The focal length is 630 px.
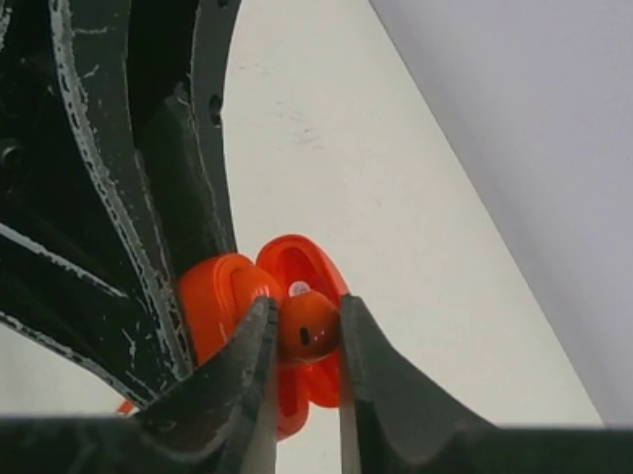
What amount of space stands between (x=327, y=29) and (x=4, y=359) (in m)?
0.52

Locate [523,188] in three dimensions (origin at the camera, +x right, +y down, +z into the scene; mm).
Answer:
(238, -56, 721)

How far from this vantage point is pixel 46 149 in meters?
0.16

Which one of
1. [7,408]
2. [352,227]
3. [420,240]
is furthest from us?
[420,240]

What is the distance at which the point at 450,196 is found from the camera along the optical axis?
2.306ft

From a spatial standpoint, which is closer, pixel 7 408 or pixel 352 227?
pixel 7 408

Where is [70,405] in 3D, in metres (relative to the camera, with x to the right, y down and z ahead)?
(-0.141, 0.096, 0.359)

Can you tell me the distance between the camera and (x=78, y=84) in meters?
0.14

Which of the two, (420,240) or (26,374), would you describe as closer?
(26,374)

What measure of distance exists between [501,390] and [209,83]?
495mm

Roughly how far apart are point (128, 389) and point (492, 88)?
2.175 ft

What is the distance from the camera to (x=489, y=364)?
0.60 metres

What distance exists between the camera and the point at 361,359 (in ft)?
0.33

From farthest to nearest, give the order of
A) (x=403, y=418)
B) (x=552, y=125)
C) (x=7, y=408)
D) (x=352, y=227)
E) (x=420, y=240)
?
1. (x=552, y=125)
2. (x=420, y=240)
3. (x=352, y=227)
4. (x=7, y=408)
5. (x=403, y=418)

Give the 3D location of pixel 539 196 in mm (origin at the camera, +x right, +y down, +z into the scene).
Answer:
(252, -46, 708)

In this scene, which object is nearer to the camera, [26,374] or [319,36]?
[26,374]

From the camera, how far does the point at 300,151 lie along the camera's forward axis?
0.59 metres

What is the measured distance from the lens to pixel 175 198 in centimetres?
17.5

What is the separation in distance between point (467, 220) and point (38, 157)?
23.25 inches

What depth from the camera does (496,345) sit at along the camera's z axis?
618mm

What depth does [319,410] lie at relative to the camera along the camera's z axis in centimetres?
45.8
